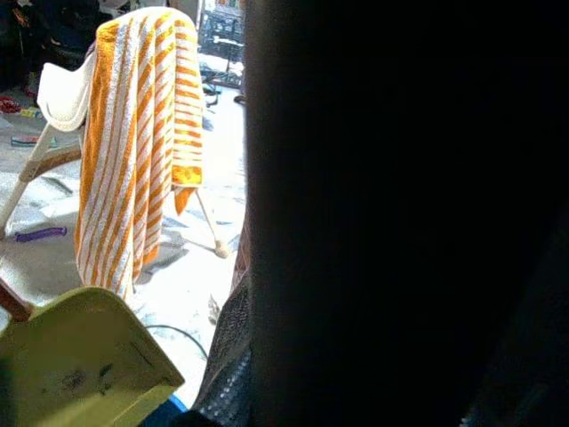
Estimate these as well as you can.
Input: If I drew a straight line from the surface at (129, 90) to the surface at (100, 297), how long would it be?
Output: That's roughly 545 mm.
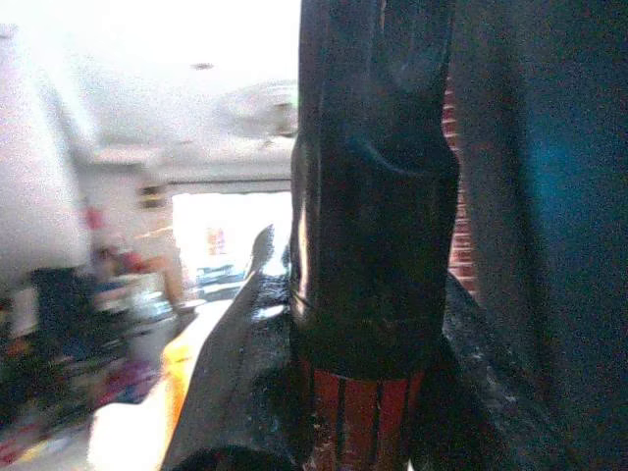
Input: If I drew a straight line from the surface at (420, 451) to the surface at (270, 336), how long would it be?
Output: That's roughly 31 mm.
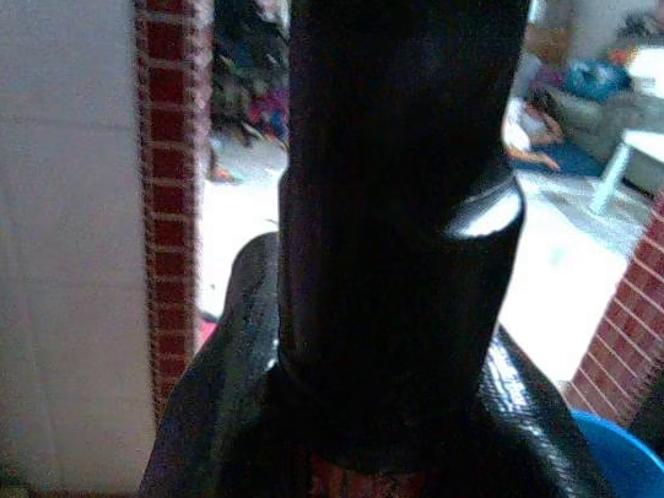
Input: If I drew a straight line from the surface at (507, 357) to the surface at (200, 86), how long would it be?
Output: That's roughly 610 mm.
